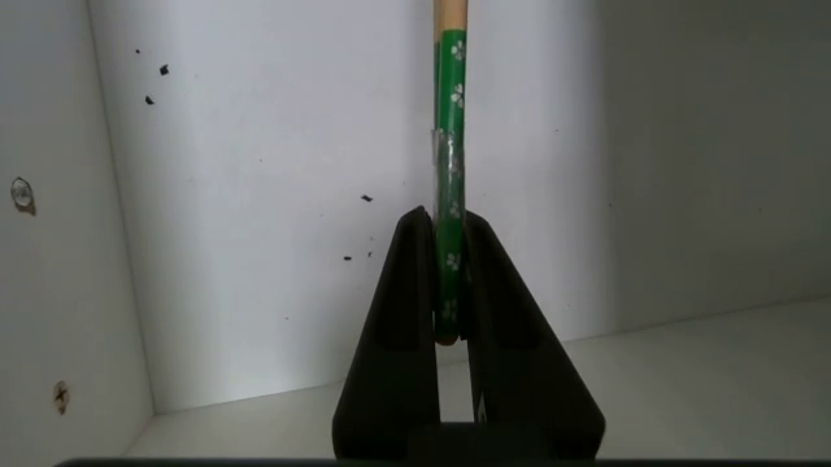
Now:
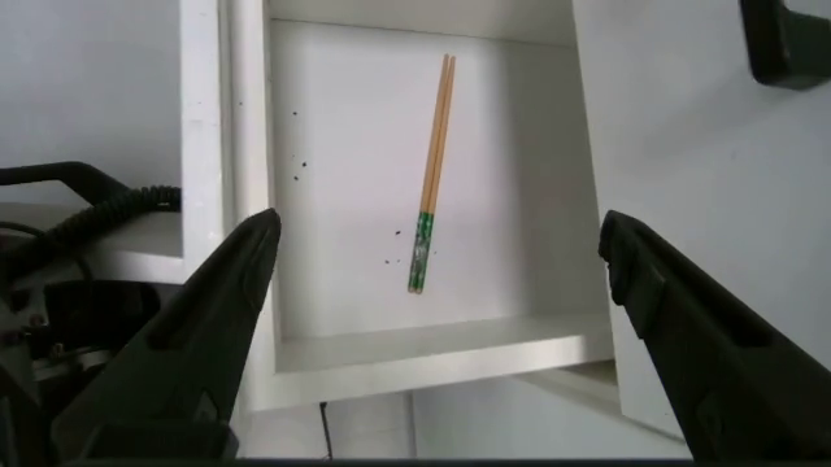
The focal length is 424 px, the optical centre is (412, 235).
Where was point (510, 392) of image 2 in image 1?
out of view
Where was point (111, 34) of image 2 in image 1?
out of view
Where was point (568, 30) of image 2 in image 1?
out of view
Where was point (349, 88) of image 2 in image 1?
out of view
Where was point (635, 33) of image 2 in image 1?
out of view
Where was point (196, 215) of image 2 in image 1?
out of view
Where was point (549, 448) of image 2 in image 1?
out of view
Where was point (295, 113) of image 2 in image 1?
out of view
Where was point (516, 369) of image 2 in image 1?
out of view
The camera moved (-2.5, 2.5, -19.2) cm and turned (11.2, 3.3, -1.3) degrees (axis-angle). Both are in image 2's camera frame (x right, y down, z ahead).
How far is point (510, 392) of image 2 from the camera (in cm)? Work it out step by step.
In image 1: out of view, so can't triangulate
Depth by eye ≈ 33.5 cm
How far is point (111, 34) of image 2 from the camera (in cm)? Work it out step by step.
In image 1: out of view, so can't triangulate
Depth by eye ≈ 67.6 cm
